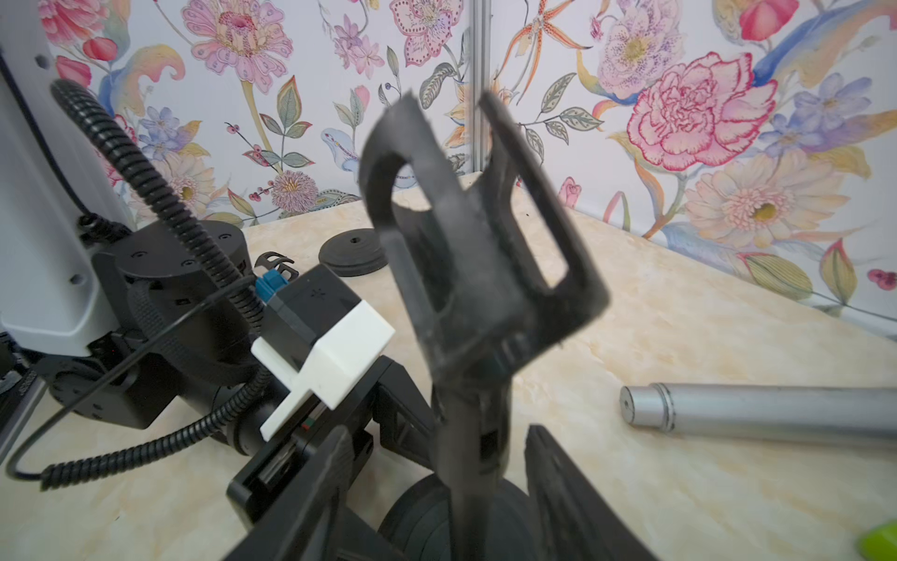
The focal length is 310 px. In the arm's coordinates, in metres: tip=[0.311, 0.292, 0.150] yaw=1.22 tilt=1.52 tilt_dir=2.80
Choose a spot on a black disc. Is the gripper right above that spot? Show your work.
Black disc: pixel (416, 522)
Where the gripper would land: (440, 448)
Error right in the picture: about -0.017 m
Error up in the picture: about 0.029 m, ignoring height (the point only appears below the landing spot because of the viewpoint)
Picture right, in the arm's axes = (cos(yaw), sin(yaw)) = (cos(1.22), sin(1.22)) = (0.344, 0.939)
Picture up, in the arm's axes = (-sin(yaw), cos(yaw)) = (-0.939, 0.344)
Move = error right * picture right + error up * picture up = -0.017 * (0.344, 0.939) + 0.029 * (-0.939, 0.344) = (-0.033, -0.006) m
New position = tip + move = (0.311, 0.292) + (-0.033, -0.006) = (0.278, 0.286) m
Distance to move = sqrt((-0.033)^2 + (-0.006)^2) = 0.034 m
Lined up (within 0.02 m)? 0.034 >= 0.02, so no
